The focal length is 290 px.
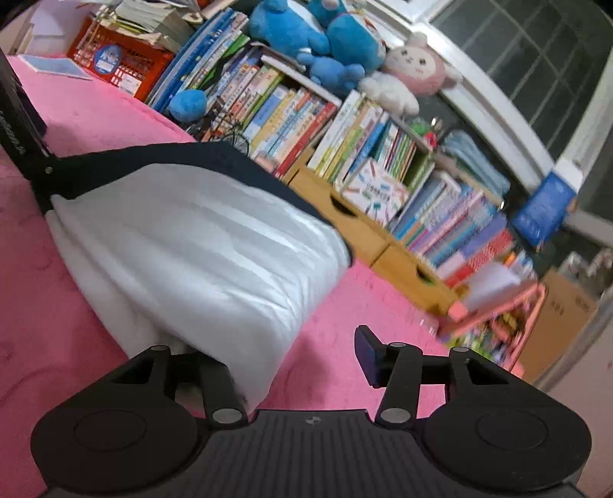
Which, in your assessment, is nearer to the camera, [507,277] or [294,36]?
[294,36]

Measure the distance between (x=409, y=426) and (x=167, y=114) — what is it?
62.9 cm

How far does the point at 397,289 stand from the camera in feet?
1.964

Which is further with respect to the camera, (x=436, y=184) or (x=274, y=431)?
(x=436, y=184)

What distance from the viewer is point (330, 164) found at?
591mm

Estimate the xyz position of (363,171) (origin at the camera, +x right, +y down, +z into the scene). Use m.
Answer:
(0.099, -0.179, 0.525)

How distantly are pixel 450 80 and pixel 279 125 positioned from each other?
453 millimetres

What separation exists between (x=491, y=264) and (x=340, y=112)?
0.493m

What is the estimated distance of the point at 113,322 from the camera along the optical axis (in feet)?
0.337

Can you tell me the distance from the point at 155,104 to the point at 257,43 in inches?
9.68

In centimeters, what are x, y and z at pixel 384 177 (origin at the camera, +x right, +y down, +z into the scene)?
(14.2, -17.0, 53.1)

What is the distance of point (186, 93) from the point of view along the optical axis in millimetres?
445

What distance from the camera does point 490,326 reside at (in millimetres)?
461

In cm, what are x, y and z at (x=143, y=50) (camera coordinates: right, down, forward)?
(-35.5, -45.1, 39.8)

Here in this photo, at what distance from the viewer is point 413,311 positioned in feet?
1.784

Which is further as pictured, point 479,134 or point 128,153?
point 479,134

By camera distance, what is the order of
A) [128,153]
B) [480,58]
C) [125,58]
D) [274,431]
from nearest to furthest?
[274,431] < [128,153] < [125,58] < [480,58]

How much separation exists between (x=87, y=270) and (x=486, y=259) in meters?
0.730

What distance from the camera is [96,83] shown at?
391 millimetres

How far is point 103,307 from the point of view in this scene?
0.103 metres

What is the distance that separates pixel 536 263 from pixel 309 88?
672 mm

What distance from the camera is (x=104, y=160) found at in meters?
0.164

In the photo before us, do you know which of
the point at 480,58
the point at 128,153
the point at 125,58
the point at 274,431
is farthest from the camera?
the point at 480,58
